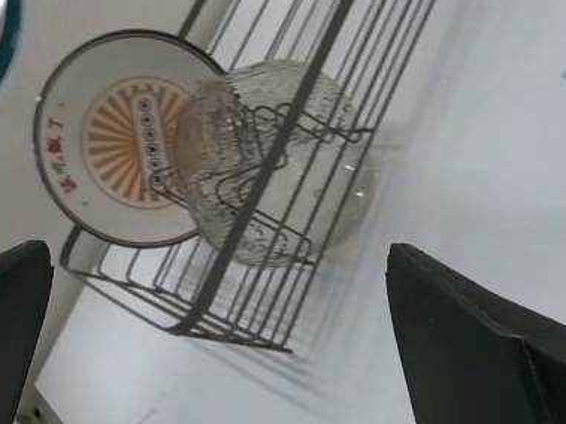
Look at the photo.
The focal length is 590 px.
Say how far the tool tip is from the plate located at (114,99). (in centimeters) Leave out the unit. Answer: 40.7
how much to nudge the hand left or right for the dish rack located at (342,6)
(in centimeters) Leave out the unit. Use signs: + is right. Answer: +7.2
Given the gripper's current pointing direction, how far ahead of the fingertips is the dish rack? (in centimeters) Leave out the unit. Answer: 25.5
